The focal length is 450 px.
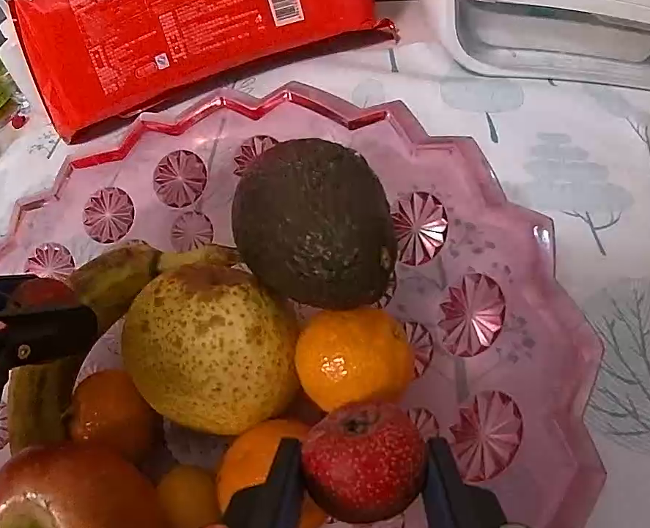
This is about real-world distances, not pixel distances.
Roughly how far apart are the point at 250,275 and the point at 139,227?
9.4 centimetres

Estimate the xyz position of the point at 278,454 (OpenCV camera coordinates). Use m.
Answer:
(-0.012, 0.047, 0.103)

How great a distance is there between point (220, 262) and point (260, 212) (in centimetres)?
5.3

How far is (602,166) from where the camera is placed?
0.24 m

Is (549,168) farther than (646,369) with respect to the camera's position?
Yes

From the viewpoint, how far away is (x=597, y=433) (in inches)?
6.00

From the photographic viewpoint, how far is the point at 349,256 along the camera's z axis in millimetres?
125

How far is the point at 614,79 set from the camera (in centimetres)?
27.9

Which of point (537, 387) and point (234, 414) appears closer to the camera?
point (537, 387)

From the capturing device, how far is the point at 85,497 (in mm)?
98

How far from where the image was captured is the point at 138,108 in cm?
33.4

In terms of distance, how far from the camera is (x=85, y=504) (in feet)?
0.32

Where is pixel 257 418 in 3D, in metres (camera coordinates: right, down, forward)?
(-0.024, 0.053, 0.148)

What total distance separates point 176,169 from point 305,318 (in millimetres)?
113

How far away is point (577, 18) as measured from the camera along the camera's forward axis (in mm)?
243

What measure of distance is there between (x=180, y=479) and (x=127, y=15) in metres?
0.32

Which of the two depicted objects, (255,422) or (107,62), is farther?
(107,62)
